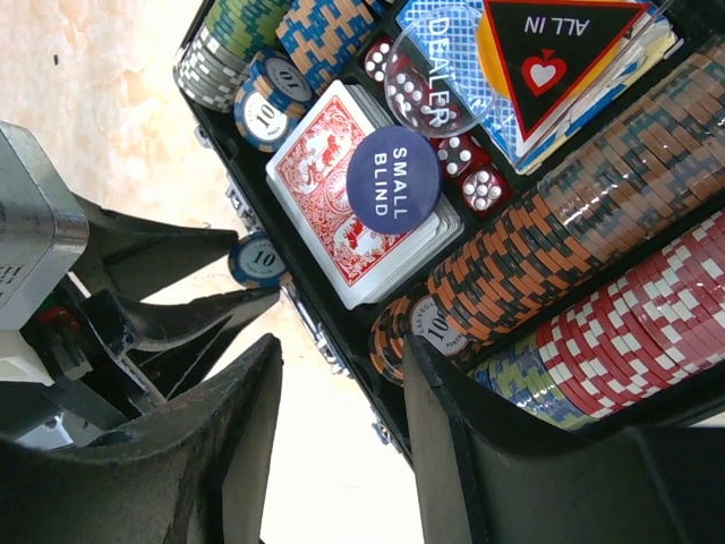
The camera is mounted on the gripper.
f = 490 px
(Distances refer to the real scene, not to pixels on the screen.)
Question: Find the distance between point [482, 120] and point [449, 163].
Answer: It's about 2.3 cm.

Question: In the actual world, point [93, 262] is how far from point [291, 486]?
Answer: About 20.7 cm apart.

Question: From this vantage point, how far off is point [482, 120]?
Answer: 19.2 cm.

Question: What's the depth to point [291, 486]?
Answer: It's roughly 32.8 cm from the lens.

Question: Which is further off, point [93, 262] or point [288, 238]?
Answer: point [288, 238]

